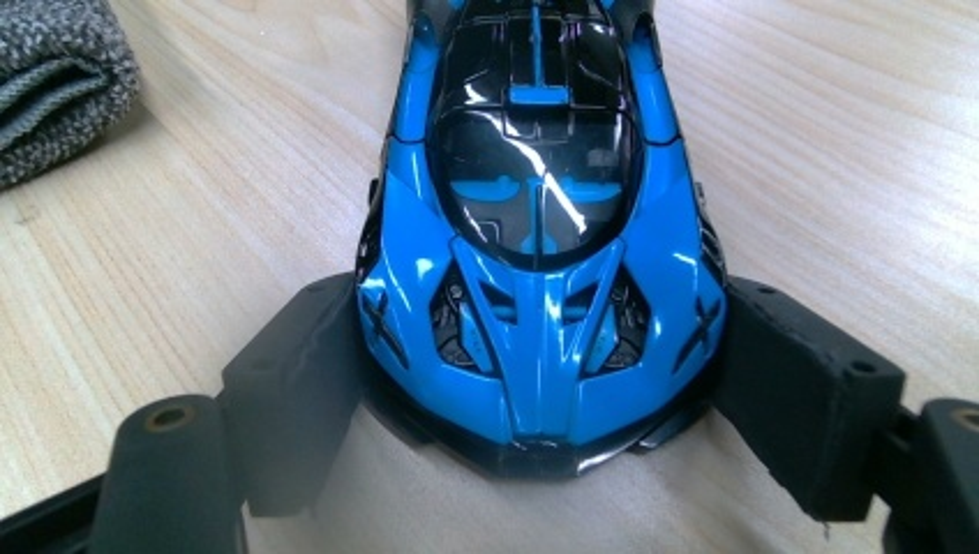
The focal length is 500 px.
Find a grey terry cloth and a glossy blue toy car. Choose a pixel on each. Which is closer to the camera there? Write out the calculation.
Grey terry cloth: pixel (70, 72), depth ≈ 12.7 cm
Glossy blue toy car: pixel (541, 278), depth ≈ 9.1 cm
Depths: 9.1 < 12.7
Closer to the camera: glossy blue toy car
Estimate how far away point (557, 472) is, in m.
0.086
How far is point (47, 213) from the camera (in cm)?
12.7
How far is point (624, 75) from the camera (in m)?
0.107
